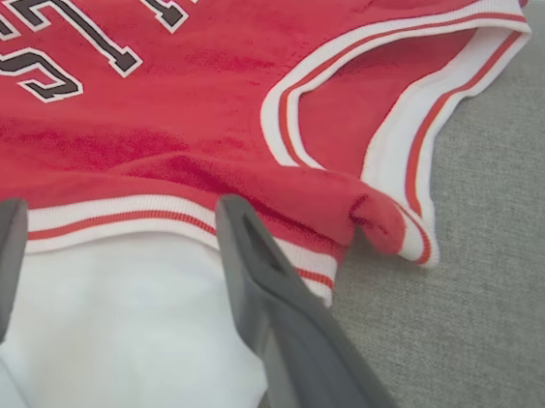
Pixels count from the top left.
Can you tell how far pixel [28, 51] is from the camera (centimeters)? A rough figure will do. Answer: Looks like 21 centimeters.
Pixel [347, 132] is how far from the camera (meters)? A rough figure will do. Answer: Somewhere near 0.22 meters.
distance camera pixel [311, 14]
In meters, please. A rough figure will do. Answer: Approximately 0.26 meters.
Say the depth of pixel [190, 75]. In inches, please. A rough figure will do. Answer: About 9 inches from the camera.
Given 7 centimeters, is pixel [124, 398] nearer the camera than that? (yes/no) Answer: no
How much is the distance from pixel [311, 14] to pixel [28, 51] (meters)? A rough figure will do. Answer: About 0.15 meters apart.
